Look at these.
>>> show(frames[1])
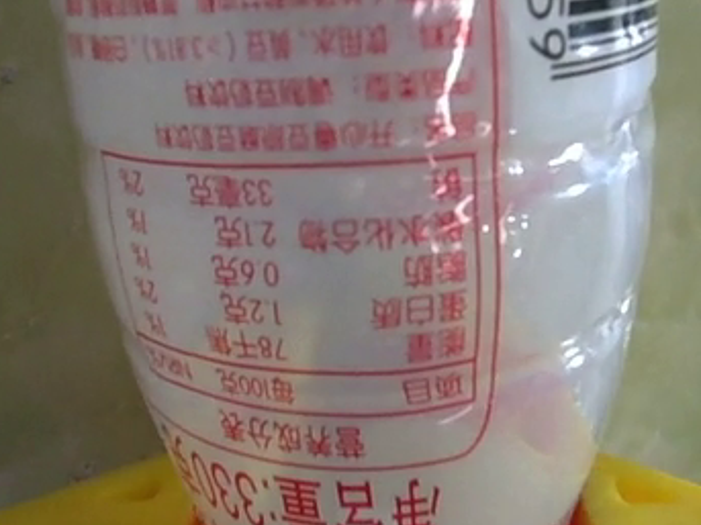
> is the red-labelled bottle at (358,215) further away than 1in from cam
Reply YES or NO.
YES
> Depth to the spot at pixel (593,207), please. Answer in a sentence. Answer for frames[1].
Looking through the camera, the spot at pixel (593,207) is about 2.4in away.
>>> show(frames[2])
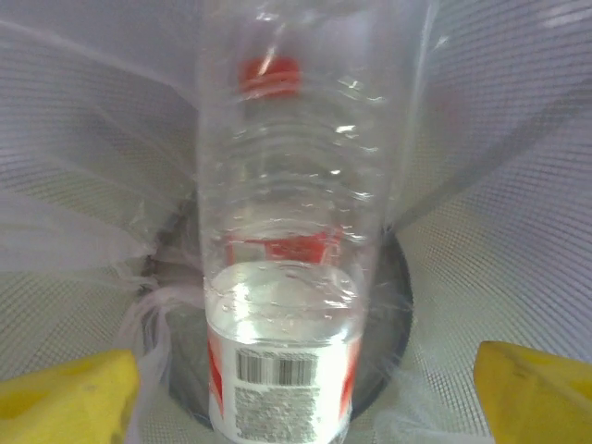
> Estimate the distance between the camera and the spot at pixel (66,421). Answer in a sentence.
Looking through the camera, the spot at pixel (66,421) is about 2.7in away.
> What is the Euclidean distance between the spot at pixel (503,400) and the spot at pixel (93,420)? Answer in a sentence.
The distance of the spot at pixel (503,400) from the spot at pixel (93,420) is about 3.6in.
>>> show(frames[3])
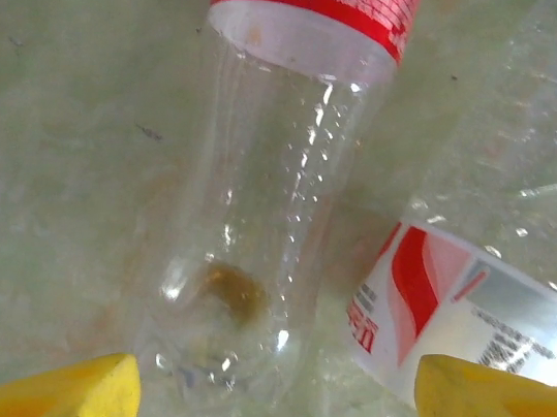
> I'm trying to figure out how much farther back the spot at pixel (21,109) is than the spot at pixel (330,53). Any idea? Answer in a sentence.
The distance from the camera to the spot at pixel (21,109) exceeds that to the spot at pixel (330,53) by 1.9in.
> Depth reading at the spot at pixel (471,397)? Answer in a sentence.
From the lens, the spot at pixel (471,397) is about 2.7in away.
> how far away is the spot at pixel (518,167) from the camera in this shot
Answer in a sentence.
The camera is separated from the spot at pixel (518,167) by 6.8in.
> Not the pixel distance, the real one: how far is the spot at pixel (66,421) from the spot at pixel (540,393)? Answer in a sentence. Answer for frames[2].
distance from the spot at pixel (66,421) to the spot at pixel (540,393) is roughly 3.6in
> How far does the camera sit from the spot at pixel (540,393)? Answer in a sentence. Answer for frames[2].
The spot at pixel (540,393) has a depth from the camera of 2.7in.
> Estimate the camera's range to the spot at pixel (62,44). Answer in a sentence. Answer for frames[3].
Seen from the camera, the spot at pixel (62,44) lies at a depth of 6.2in.
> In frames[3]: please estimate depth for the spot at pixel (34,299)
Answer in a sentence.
From the lens, the spot at pixel (34,299) is about 6.6in away.
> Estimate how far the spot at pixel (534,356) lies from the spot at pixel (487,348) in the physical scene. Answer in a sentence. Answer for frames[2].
In the real scene, the spot at pixel (487,348) and the spot at pixel (534,356) are separated by 0.4in, point to point.
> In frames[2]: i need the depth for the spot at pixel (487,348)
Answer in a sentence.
The photo places the spot at pixel (487,348) at a depth of 3.4in.
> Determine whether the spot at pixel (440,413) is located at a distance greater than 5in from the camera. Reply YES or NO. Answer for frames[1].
NO
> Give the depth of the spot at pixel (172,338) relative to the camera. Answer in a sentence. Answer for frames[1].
Measured from the camera, the spot at pixel (172,338) is 2.4in away.
